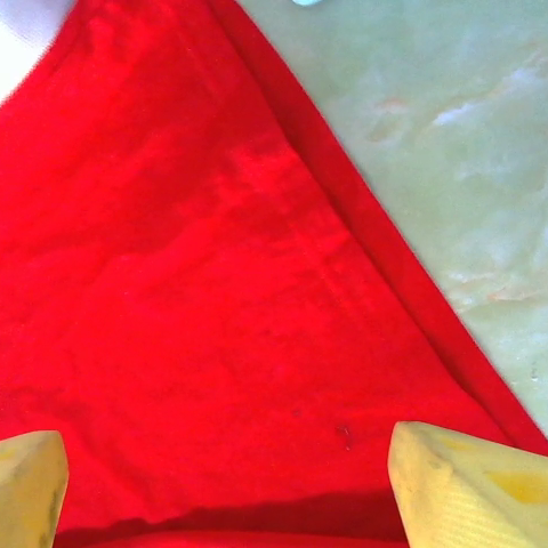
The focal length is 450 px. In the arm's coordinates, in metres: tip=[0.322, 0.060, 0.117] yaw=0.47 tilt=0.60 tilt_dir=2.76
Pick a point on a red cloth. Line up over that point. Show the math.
Red cloth: pixel (145, 271)
Spot straight below the gripper: (325, 360)
Offset right in the picture ≈ -0.084 m
Offset up in the picture ≈ 0.039 m
Picture right, in the arm's axes = (cos(yaw), sin(yaw)) = (cos(0.47), sin(0.47)) = (0.892, 0.453)
Picture up, in the arm's axes = (-sin(yaw), cos(yaw)) = (-0.453, 0.892)
Move = offset right * picture right + offset up * picture up = -0.084 * (0.892, 0.453) + 0.039 * (-0.453, 0.892) = (-0.093, -0.003) m
Target = tip + move = (0.322, 0.060) + (-0.093, -0.003) = (0.229, 0.057) m
Distance to move = sqrt((-0.093)^2 + (-0.003)^2) = 0.093 m
Lined up already (within 0.02 m)? 0.093 >= 0.02, so no
